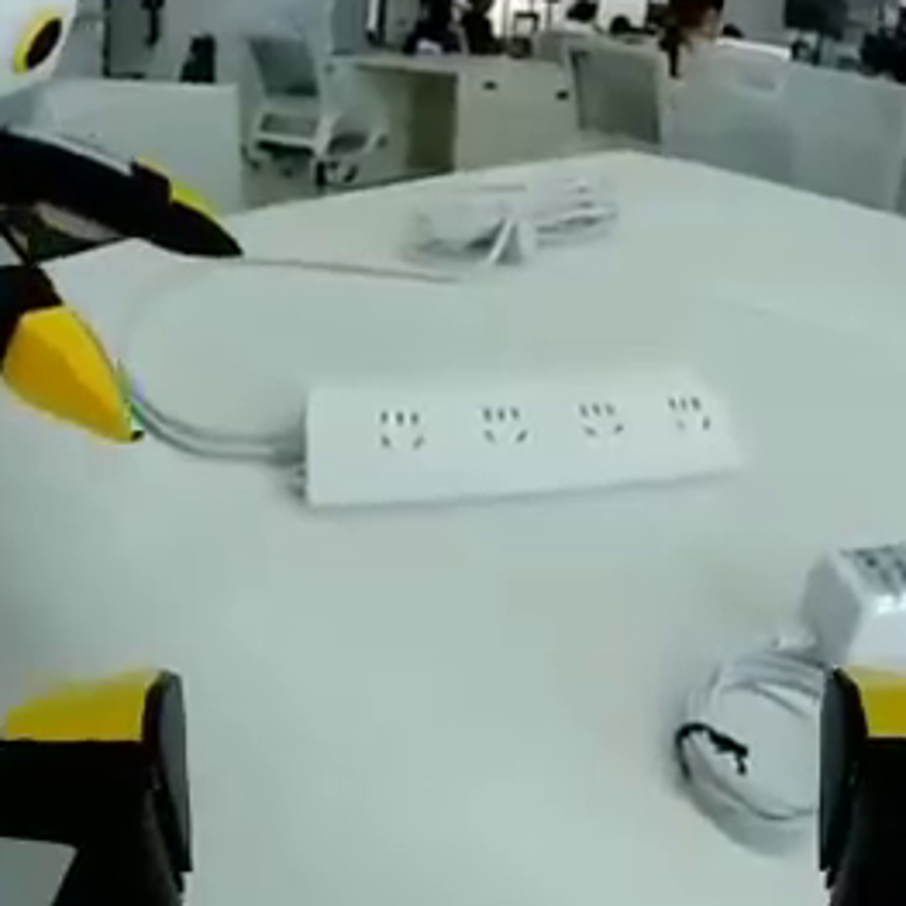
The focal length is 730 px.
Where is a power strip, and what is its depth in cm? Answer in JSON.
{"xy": [511, 432], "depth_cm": 32.3}
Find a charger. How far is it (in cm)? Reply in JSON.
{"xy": [883, 594], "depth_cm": 21.5}
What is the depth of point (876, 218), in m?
0.927
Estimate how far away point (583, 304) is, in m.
0.540
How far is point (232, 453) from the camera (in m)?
0.336
